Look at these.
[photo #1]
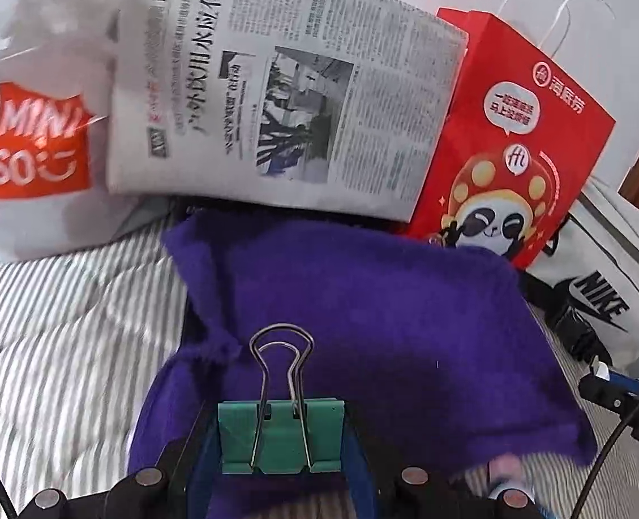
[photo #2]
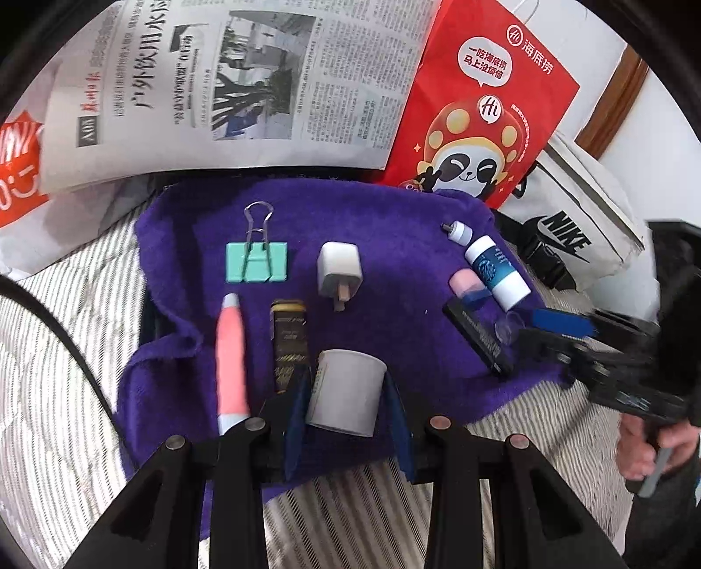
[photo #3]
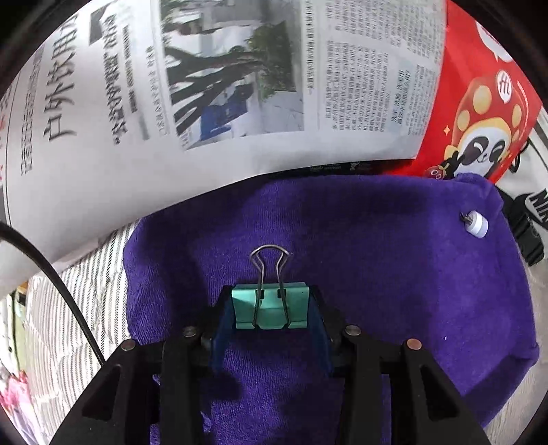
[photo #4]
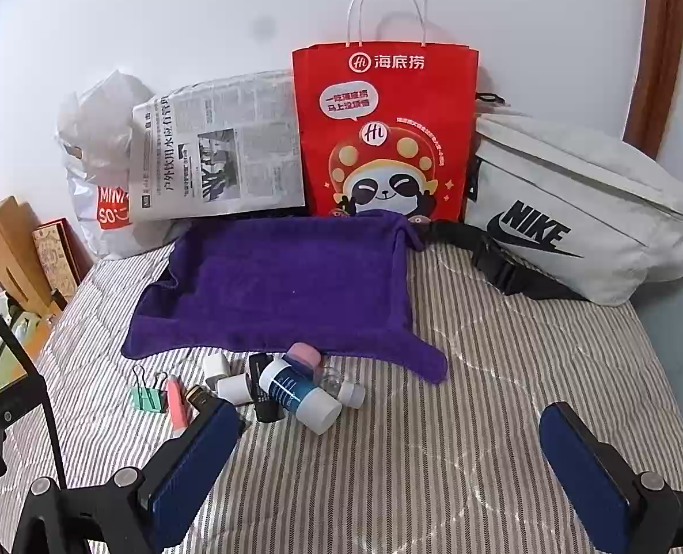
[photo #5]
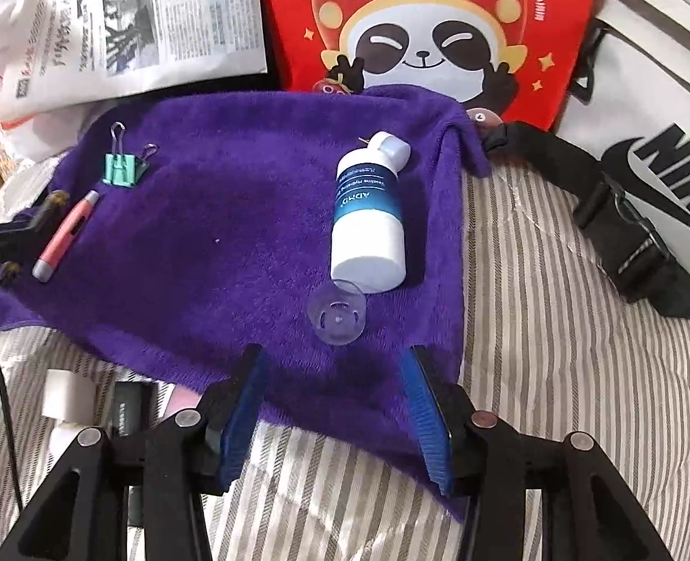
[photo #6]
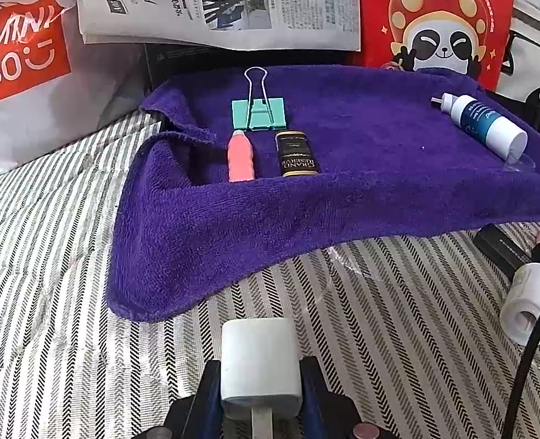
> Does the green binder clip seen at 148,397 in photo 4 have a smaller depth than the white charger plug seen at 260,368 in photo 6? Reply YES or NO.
NO
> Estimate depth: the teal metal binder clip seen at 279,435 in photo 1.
99 mm
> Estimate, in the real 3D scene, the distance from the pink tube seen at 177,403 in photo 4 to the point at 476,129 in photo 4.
481 mm
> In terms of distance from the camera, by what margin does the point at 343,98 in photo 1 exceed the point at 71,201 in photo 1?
53 mm
